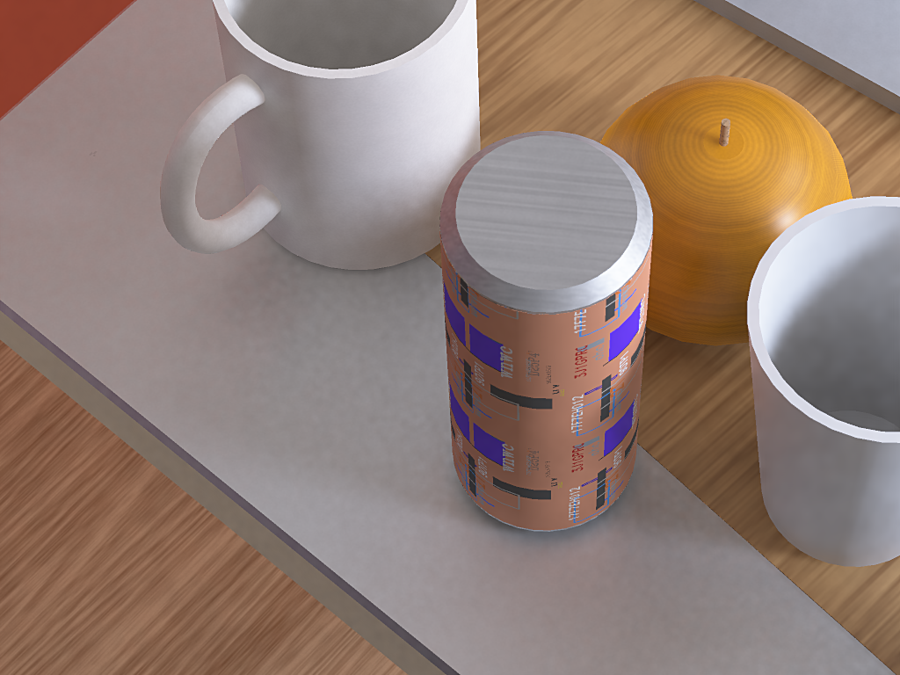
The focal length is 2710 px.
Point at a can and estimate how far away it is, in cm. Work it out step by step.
Position in the image: (545, 325)
Opposite edges: (446, 331), (644, 331)
Apparent size = 644 - 446 = 198 px
Physical size ~ 5.1 cm
Distance from the camera = focal length * physical size / apparent size = 2710 * 5.1 / 198 = 69.8 cm
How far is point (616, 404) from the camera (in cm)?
71.9
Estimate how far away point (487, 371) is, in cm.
69.7
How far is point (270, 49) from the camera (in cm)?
81.8
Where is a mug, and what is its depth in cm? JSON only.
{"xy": [334, 130], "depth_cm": 75.2}
